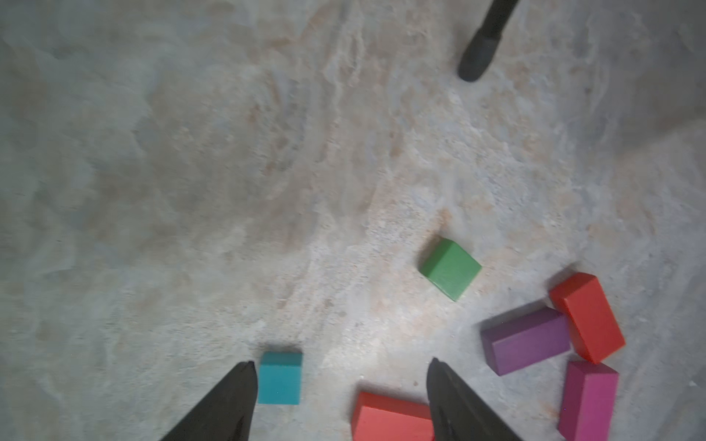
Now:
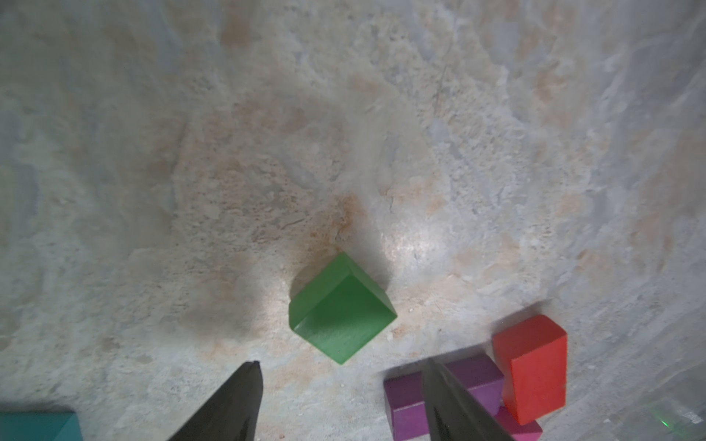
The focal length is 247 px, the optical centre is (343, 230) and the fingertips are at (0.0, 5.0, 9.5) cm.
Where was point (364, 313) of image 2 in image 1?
[463, 269]
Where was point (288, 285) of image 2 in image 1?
[416, 261]
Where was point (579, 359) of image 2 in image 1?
[627, 312]
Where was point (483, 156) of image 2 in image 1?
[506, 180]
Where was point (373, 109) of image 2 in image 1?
[449, 169]
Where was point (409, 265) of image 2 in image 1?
[480, 244]
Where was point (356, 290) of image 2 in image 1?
[458, 250]
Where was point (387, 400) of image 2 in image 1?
[485, 350]
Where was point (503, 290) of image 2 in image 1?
[544, 256]
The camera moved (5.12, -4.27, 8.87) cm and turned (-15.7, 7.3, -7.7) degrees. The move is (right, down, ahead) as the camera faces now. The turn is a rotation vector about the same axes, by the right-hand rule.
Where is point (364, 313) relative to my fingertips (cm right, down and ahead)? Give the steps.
In image 1: (463, 269)
Lens distortion: small
With the camera's turn undone = (463, 269) rotated by (15.7, -7.3, 7.7) degrees = (423, 213)
Shift in y = 213 - 313 = -100 px
Pixels from centre = 213 - 230 = -17 px
Depth = (focal length · move down - pixels from centre · move ahead) / shift = (247 · (-4.27) - (-17) · 8.87) / (-100) = (-1054.69 - (-150.79)) / (-100) = -903.9 / (-100) = 9.0 cm
Right of the camera ≈ 0.8 cm
Down from the camera ≈ 2.8 cm
From the fingertips = (right, down, depth) - fingertips = (0.8, 2.8, 9.0) - (0.0, 5.0, 9.5) = (0.8, -2.2, -0.5) cm
Between the fingers? no
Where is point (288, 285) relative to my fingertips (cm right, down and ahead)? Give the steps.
In image 1: (416, 261)
Lens distortion: small
With the camera's turn undone = (416, 261) rotated by (15.7, -7.3, 7.7) degrees = (383, 200)
Shift in x = 383 - 288 = 95 px
Pixels from centre = 383 - 343 = 40 px
Depth = (focal length · move right - pixels from centre · move ahead) / shift = (247 · 5.12 - 40 · 8.87) / 95 = (1264.64 - 354.8) / 95 = 909.84 / 95 = 9.6 cm
Right of the camera = (x - centre x) · depth / focal length = (288 - 343) · 9.6 / 247 = -2.1 cm
Down from the camera = (y - centre y) · depth / focal length = (285 - 230) · 9.6 / 247 = 2.1 cm
From the fingertips = (right, down, depth) - fingertips = (-2.1, 2.1, 9.6) - (0.0, 5.0, 9.5) = (-2.1, -2.9, 0.1) cm
Between the fingers? no
